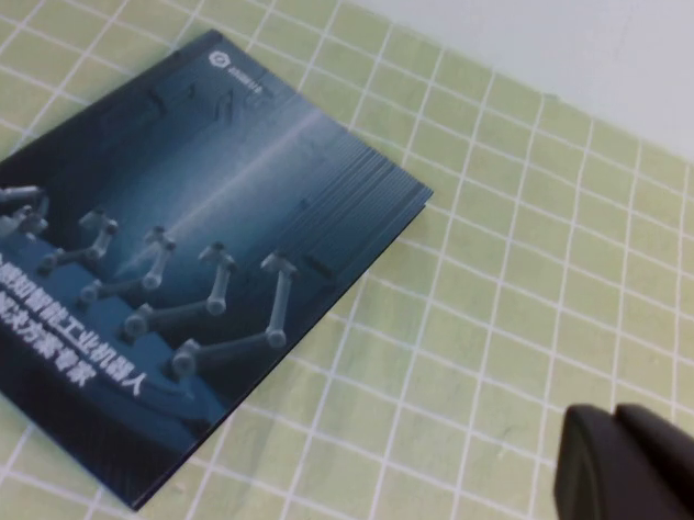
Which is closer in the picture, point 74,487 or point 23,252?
point 74,487

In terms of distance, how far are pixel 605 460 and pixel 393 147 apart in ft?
1.430

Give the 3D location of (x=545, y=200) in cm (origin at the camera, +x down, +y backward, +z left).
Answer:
(-4.8, -53.4, -15.8)

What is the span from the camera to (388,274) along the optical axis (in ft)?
1.510

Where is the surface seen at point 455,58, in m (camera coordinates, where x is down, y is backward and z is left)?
(-0.172, -0.578, -0.093)

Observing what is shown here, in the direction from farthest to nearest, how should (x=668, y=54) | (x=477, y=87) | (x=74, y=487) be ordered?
(x=477, y=87)
(x=668, y=54)
(x=74, y=487)

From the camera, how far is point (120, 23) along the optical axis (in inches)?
19.41

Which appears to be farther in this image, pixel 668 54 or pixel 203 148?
pixel 668 54

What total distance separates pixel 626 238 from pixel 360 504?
310 millimetres

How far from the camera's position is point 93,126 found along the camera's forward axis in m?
0.444

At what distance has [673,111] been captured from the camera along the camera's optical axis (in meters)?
0.562

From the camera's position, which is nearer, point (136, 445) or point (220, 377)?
point (136, 445)

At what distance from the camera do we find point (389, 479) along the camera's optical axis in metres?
0.394

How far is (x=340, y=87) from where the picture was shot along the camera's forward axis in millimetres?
528

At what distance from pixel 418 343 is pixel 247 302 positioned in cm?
11.7

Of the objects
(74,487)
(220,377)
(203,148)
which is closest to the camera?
(74,487)

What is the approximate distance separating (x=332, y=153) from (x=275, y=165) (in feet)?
0.152

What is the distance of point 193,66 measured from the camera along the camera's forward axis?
49.1 centimetres

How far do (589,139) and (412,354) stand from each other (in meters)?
0.273

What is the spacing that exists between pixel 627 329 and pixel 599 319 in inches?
0.94

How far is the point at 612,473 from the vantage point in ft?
0.298

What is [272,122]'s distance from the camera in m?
0.490

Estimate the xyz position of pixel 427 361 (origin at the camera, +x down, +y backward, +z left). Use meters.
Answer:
(0.067, -0.438, -0.053)
